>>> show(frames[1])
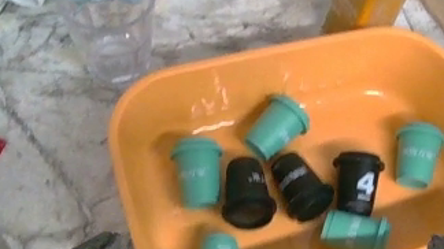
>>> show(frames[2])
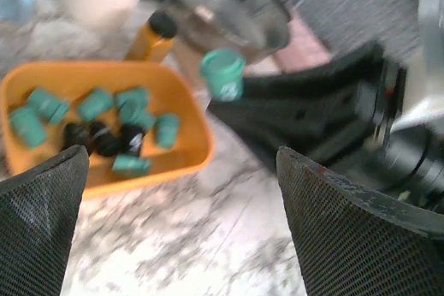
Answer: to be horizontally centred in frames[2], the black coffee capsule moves right.
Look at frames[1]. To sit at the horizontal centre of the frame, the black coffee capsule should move left.
